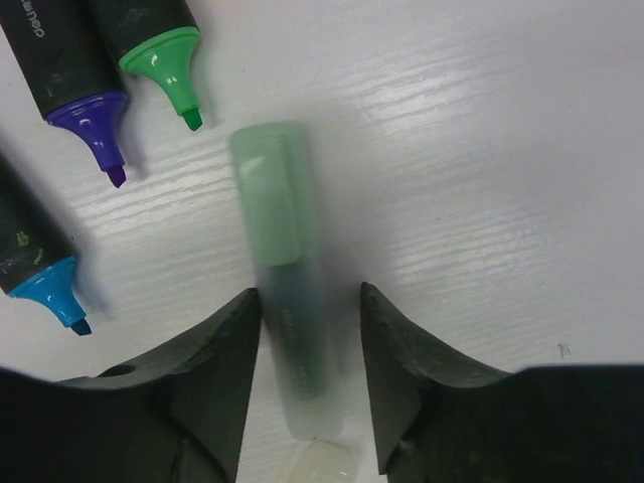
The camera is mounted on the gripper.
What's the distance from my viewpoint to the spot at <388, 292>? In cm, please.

14.7 centimetres.

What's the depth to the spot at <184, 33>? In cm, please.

11.6 centimetres.

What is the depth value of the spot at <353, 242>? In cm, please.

14.3 centimetres.

